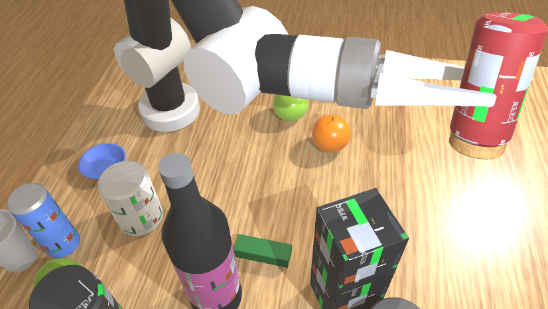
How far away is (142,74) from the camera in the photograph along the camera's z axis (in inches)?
29.47

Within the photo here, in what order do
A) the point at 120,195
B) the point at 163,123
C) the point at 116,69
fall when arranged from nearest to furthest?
1. the point at 120,195
2. the point at 163,123
3. the point at 116,69

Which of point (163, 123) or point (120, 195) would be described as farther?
point (163, 123)

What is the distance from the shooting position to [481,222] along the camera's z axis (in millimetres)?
695

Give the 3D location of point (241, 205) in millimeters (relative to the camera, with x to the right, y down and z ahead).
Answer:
(-55, 87, 730)

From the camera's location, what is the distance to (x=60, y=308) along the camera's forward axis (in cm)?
49.0

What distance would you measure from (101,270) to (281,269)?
279 mm

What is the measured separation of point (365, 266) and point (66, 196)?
1.797ft

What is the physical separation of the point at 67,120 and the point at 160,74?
1.684 metres

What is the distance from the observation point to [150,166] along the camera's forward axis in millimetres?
792

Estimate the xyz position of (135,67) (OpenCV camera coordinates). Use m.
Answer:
(-0.241, -0.151, 0.746)

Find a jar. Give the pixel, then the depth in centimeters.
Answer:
(499, 74), 41.4 centimeters

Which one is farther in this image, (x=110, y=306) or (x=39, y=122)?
(x=39, y=122)

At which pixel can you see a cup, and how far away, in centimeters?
[10,249], 61.2 centimeters

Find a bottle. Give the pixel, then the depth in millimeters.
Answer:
(199, 243), 455 millimeters

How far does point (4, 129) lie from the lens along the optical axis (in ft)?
7.113

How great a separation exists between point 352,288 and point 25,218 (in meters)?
0.445

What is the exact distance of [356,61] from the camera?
1.476ft

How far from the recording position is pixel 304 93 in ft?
1.590

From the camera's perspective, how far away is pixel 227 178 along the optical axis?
769mm
